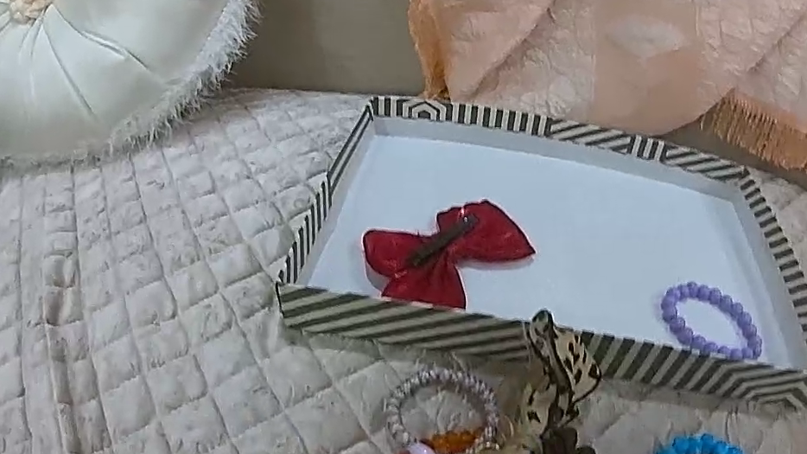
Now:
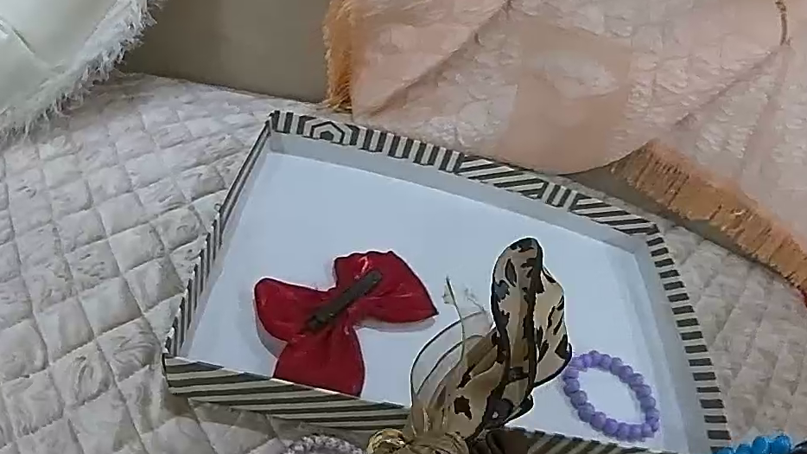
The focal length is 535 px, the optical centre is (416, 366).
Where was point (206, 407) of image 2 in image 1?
[319, 337]
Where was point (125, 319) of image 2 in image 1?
[248, 274]
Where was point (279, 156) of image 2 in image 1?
[384, 137]
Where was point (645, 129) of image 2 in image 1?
[723, 79]
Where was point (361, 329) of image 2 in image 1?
[462, 269]
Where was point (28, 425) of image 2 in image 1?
[156, 360]
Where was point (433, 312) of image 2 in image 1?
[530, 251]
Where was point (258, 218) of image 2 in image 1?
[367, 187]
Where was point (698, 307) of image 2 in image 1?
[799, 249]
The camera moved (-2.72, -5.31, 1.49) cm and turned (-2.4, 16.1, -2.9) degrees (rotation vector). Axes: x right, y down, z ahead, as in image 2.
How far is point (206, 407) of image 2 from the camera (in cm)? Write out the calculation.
In image 1: (319, 337)
Lens distortion: too large to triangulate
Estimated depth ≈ 25.1 cm
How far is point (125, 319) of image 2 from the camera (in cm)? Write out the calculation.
In image 1: (248, 274)
Lens distortion: too large to triangulate
Estimated depth ≈ 26.7 cm
